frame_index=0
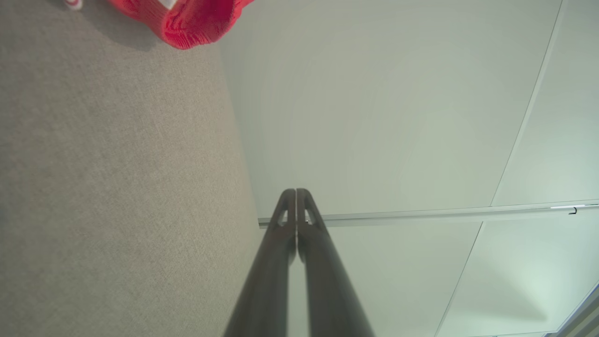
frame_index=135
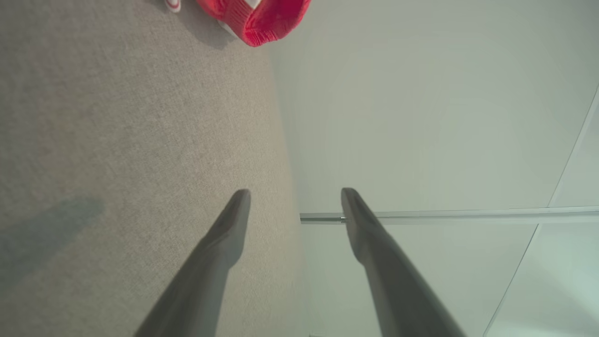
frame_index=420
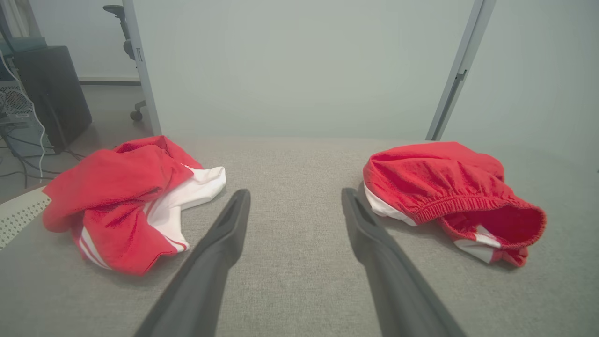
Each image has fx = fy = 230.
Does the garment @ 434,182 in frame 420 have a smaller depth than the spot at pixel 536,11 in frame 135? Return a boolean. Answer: true
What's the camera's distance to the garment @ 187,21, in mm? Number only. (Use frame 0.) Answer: 179
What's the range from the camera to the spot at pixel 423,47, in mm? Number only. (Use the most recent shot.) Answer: 674
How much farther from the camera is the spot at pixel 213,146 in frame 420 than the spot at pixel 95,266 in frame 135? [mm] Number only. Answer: 304
